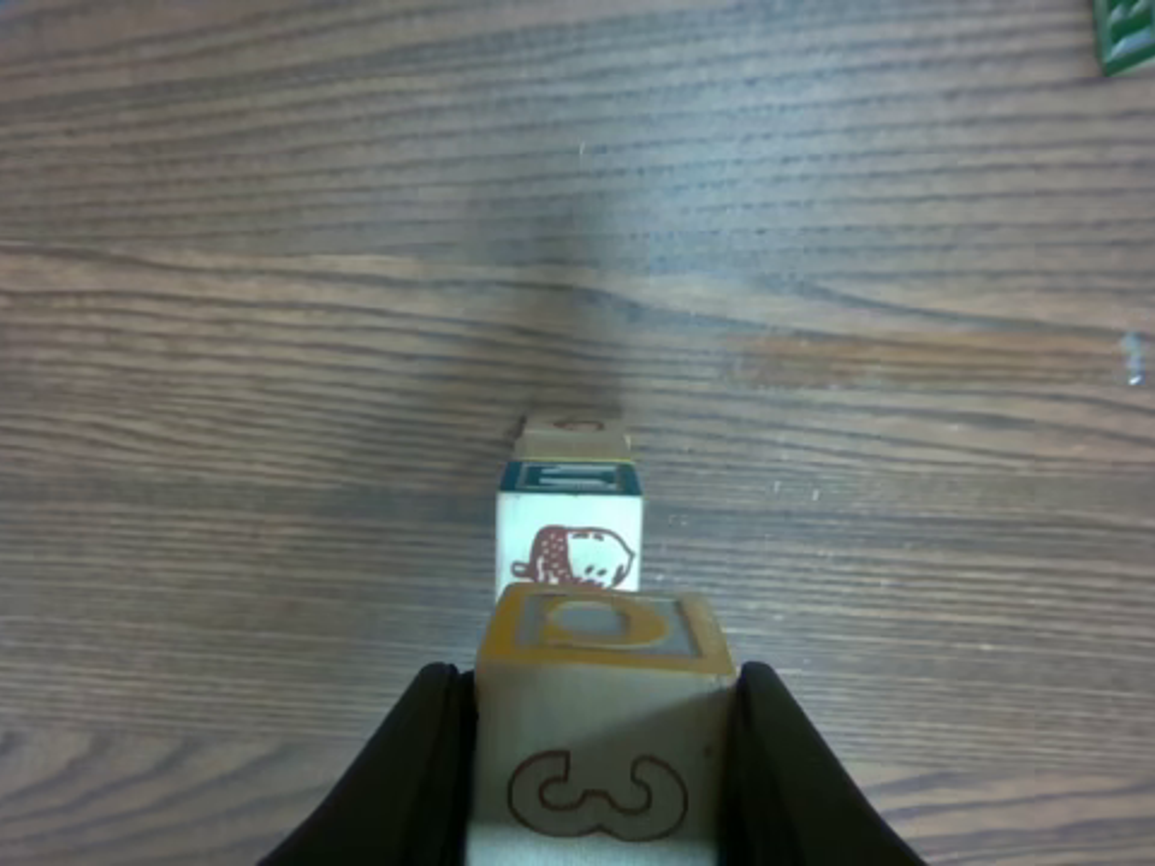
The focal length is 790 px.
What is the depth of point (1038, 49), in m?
0.226
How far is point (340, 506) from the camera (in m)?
0.251
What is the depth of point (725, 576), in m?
0.256
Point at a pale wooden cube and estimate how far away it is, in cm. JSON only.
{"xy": [607, 672], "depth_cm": 8.3}
